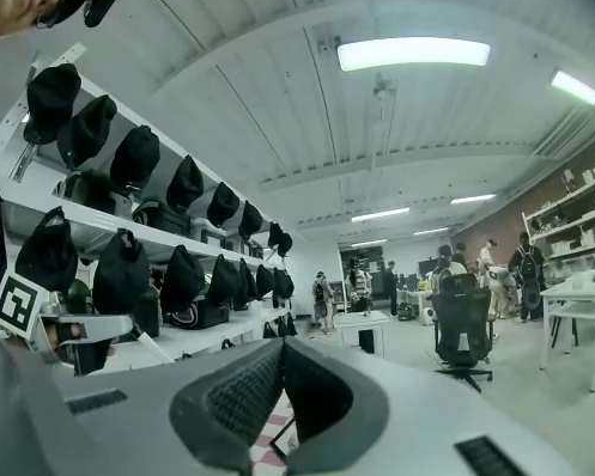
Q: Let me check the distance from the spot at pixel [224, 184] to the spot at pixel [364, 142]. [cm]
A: ~195.9 centimetres
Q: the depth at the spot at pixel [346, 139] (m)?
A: 2.066 metres, roughly.
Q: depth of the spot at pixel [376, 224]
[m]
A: 4.298 metres or so.
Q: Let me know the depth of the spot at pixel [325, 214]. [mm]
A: Looks like 4254 millimetres.
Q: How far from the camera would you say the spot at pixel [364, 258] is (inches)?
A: Estimated at 177.5 inches.
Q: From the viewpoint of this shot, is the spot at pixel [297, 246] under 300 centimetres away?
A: no
